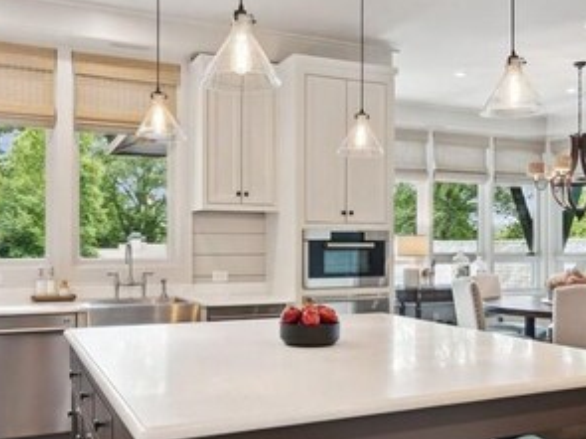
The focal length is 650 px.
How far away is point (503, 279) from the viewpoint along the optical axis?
812cm

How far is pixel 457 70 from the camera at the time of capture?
6.23 metres

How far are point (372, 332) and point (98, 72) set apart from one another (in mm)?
3053

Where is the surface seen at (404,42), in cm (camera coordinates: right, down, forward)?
(91, -143, 538)

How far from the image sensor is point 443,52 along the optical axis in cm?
566

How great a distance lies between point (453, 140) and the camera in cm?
783

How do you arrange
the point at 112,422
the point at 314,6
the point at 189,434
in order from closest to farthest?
the point at 189,434
the point at 112,422
the point at 314,6

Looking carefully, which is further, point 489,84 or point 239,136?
point 489,84

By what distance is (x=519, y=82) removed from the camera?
248cm

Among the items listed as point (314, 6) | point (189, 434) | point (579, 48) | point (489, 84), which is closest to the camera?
point (189, 434)

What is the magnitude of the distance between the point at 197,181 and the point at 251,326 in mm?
2116

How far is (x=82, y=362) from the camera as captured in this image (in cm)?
229

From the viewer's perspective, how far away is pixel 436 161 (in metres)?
7.68

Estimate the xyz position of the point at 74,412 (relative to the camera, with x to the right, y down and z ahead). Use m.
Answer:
(-0.95, 0.84, 2.83)

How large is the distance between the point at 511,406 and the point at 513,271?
680 centimetres

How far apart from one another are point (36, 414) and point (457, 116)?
19.0 feet

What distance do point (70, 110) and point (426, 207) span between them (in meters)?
4.36

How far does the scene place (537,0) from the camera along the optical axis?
14.7 ft

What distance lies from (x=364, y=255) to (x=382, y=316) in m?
1.63

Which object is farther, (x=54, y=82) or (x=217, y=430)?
(x=54, y=82)

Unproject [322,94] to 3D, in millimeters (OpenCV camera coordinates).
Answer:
(219, -910, 4813)

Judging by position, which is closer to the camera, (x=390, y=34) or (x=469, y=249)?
(x=390, y=34)

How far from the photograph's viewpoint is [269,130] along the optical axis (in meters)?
4.93
